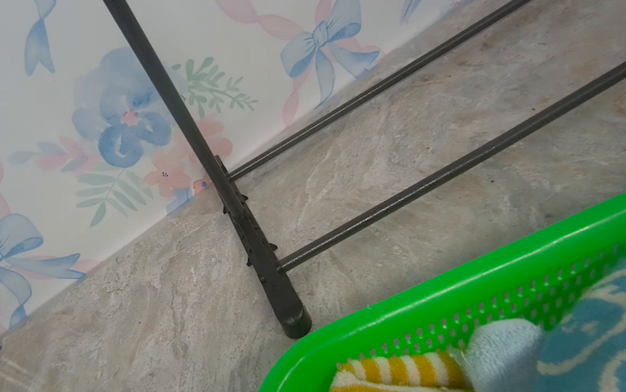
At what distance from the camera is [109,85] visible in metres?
0.432

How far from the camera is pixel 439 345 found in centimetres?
23.7

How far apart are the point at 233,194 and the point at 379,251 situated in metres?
0.165

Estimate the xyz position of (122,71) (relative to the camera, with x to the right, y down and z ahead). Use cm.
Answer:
(-24.5, -15.1, 43.6)

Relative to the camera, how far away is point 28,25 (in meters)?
0.360

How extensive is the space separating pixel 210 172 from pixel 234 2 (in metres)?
0.241

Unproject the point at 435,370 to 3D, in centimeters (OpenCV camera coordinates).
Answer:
(6.8, 9.5, 22.7)

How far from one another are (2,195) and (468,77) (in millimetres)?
618

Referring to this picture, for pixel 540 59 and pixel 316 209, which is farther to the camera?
pixel 540 59

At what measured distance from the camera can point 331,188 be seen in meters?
0.457

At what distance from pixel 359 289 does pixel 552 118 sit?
0.247 meters

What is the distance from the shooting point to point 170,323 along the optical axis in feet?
1.240

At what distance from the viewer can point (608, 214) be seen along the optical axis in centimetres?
23.6

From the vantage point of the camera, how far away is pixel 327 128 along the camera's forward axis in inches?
21.33

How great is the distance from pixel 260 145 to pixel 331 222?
0.736ft

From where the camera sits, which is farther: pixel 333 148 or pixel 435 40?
pixel 435 40

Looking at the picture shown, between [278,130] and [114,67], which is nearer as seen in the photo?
[114,67]

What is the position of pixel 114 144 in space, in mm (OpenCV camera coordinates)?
(-275, -68, 461)

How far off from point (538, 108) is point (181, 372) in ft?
1.473

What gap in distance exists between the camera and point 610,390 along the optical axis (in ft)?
0.490

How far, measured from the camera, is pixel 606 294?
0.676 ft

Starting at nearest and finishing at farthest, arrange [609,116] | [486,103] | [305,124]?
[609,116] < [486,103] < [305,124]

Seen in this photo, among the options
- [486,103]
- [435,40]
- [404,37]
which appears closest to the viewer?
[486,103]
